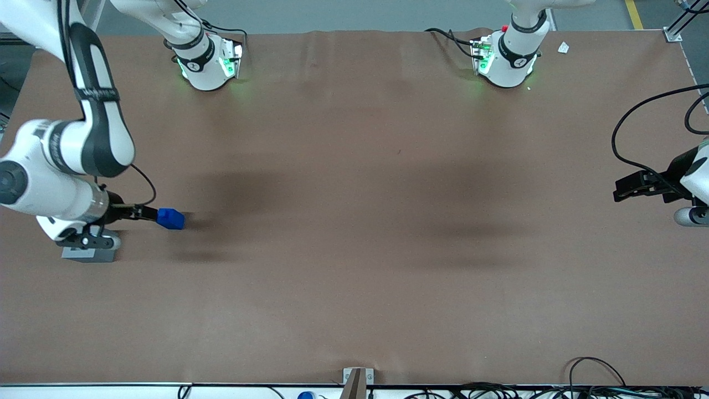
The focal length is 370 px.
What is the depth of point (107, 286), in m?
1.060
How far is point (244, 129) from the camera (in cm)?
124.4
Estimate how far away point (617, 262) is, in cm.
105.9
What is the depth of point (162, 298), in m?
1.048
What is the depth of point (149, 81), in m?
1.321
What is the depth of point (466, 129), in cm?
121.9
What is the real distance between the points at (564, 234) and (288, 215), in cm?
83.7
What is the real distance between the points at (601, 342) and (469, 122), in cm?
74.3
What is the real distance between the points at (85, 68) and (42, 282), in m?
0.792
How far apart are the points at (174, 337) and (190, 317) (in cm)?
6.5
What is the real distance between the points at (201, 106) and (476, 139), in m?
0.950
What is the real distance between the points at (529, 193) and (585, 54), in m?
0.615
